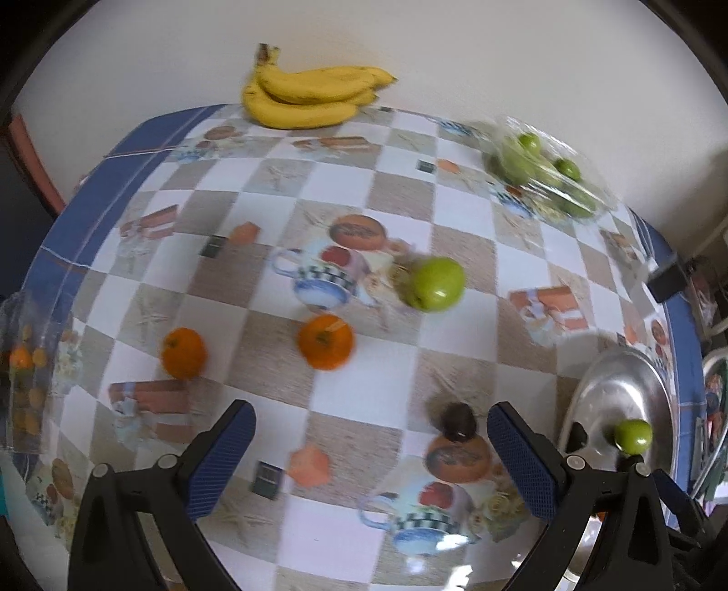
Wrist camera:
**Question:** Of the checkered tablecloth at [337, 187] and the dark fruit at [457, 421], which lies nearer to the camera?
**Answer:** dark fruit

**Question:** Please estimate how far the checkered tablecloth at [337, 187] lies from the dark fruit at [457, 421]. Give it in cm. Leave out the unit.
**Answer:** 23.9

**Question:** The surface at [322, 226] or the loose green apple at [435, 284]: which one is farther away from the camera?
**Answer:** surface at [322, 226]

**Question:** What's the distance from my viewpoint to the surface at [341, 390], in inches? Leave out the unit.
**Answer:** 7.4

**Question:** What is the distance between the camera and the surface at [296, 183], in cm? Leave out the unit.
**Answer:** 26.0

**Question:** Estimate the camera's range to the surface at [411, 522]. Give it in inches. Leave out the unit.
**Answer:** 6.1

